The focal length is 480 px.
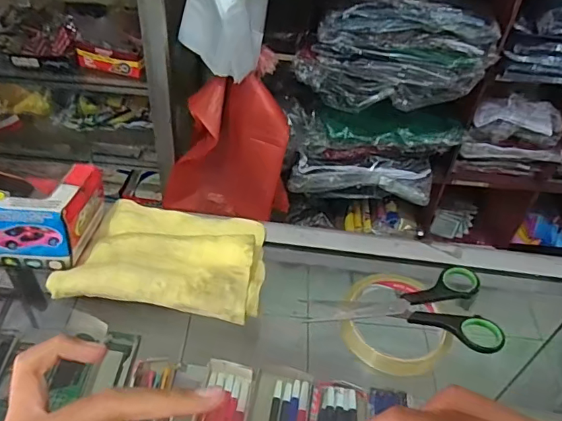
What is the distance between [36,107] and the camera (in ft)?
4.227

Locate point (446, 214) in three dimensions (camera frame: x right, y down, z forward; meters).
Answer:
(0.546, 0.012, 1.614)

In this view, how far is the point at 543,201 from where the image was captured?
1499mm

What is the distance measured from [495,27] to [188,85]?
2.457ft

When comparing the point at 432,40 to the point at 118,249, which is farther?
the point at 432,40

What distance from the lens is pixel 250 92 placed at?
1.065 metres

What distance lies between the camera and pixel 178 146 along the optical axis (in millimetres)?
1284

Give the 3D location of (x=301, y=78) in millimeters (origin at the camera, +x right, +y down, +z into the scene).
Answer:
(44, -291, 1061)

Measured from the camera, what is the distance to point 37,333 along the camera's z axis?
23.43 inches

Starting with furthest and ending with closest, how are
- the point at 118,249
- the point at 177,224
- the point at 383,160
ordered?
the point at 383,160 → the point at 177,224 → the point at 118,249

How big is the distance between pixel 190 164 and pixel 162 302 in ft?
2.664

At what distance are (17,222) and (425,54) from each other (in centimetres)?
88.2

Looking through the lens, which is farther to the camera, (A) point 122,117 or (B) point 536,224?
(B) point 536,224

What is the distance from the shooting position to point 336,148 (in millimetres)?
1193

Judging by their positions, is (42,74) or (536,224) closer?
(42,74)

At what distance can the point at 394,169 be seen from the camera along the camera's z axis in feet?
4.114

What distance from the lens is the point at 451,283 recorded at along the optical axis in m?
0.425

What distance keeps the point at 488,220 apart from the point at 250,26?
95.2 cm

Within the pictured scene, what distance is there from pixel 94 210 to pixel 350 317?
24.8cm

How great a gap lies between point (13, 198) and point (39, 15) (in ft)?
3.113

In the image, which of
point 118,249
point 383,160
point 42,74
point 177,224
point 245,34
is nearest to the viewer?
point 118,249

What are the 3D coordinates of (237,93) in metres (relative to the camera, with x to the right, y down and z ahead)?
(-0.098, -0.266, 1.087)

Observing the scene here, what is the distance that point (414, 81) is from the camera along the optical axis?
104.8 centimetres
